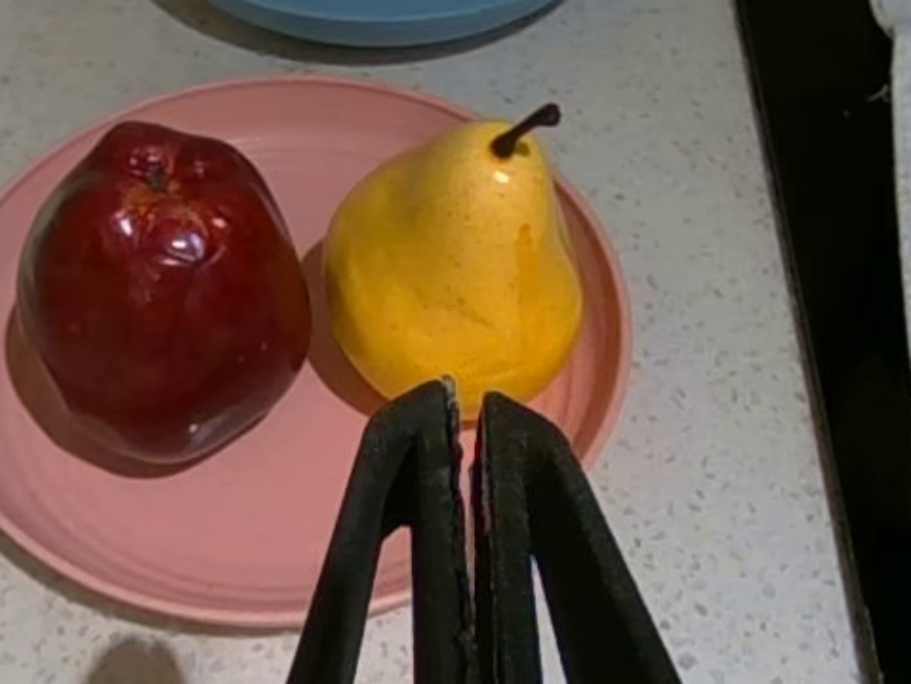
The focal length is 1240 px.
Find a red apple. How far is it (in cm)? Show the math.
Position in the image: (161, 265)
Edges: (87, 156), (241, 430)
Apparent span = √((241 - 87)² + (430 - 156)²) = 314 px
Actual span ≈ 7.1 cm
Distance = focal length × actual span / apparent span = 1240 × 7.1 / 314 = 28.0 cm
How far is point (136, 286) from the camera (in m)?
0.260
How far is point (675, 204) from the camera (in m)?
0.379
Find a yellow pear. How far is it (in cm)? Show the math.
Position in the image: (448, 250)
Edges: (327, 284), (571, 254)
Apparent span = √((571 - 327)² + (284 - 254)²) = 246 px
Actual span ≈ 5.8 cm
Distance = focal length × actual span / apparent span = 1240 × 5.8 / 246 = 29.2 cm
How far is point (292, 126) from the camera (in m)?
0.380
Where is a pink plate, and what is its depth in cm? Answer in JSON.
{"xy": [195, 542], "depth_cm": 30.1}
